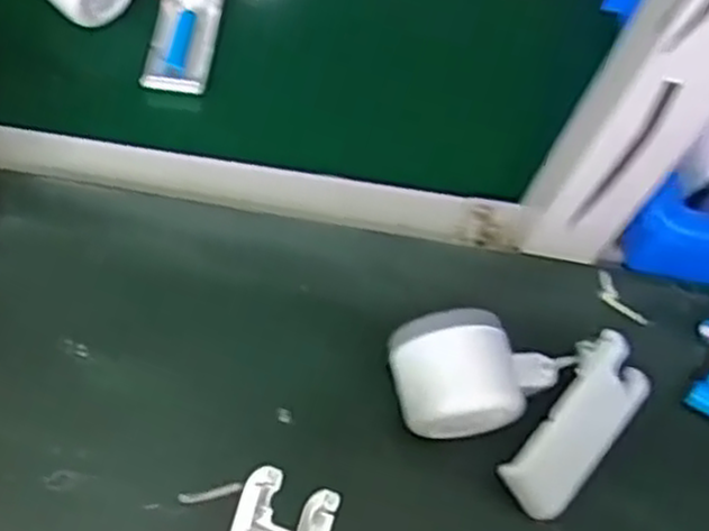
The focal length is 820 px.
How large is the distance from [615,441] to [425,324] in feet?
0.397

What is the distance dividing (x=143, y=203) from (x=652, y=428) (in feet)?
1.035

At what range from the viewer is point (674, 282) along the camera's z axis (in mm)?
523

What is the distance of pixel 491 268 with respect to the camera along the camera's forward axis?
1.639 ft

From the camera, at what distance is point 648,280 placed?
520 millimetres

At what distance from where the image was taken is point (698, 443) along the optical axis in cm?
47.6

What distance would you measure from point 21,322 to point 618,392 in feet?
1.085

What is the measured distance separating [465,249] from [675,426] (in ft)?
0.480

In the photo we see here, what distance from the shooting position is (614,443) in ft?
1.532

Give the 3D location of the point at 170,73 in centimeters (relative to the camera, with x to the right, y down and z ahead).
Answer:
(-12.6, -12.9, 55.3)

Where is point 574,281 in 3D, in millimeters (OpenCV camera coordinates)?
(122, 11, 508)

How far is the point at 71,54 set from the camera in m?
0.619

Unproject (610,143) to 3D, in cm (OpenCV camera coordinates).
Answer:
(11.5, -5.6, 41.9)

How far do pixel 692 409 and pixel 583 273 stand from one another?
9.3 cm

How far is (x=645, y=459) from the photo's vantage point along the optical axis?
1.532ft

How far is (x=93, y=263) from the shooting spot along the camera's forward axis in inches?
18.61

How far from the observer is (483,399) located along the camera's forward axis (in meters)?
0.429

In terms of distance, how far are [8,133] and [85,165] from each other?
0.057m
